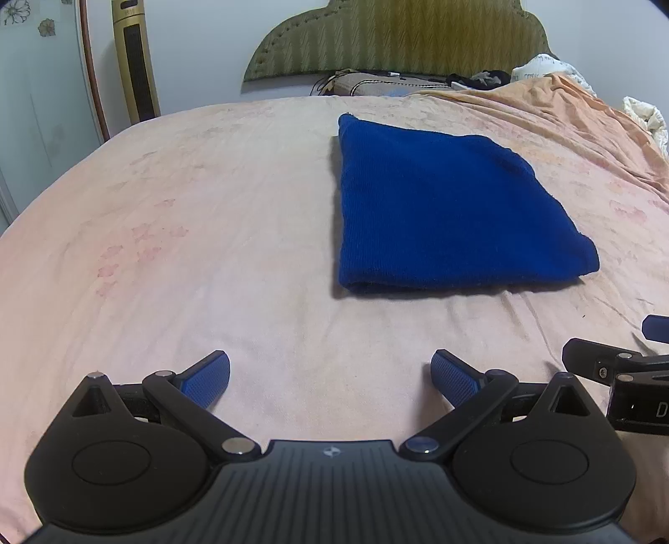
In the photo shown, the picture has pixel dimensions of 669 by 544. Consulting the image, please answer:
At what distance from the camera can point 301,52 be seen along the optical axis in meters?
1.11

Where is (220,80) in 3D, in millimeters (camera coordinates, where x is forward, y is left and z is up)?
(1138, 495, 884)

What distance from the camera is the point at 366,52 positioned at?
1166 mm

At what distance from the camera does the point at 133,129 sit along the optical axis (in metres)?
0.56

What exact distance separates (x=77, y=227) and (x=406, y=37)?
1.54 meters

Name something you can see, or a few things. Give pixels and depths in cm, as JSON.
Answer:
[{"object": "pink bedsheet", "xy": [188, 250], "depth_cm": 22.5}, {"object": "blue knitted garment", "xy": [452, 209], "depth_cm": 21.7}, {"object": "green padded headboard", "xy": [397, 33], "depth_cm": 111.0}]

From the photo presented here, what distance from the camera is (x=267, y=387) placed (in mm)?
146

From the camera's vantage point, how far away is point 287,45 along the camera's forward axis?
1.08 metres

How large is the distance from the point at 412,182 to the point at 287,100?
0.51 m

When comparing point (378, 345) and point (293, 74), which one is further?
point (293, 74)

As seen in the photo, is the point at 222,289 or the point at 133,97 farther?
the point at 133,97

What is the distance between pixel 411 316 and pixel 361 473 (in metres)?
0.14

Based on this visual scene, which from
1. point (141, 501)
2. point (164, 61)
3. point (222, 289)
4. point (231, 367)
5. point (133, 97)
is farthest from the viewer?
point (164, 61)

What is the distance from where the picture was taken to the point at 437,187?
23.3 centimetres

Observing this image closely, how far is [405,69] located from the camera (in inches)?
49.34

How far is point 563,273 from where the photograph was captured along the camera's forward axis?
18.1 centimetres

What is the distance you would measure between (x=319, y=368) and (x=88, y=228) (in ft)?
0.93

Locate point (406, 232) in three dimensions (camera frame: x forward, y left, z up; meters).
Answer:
(0.198, -0.049, 0.029)
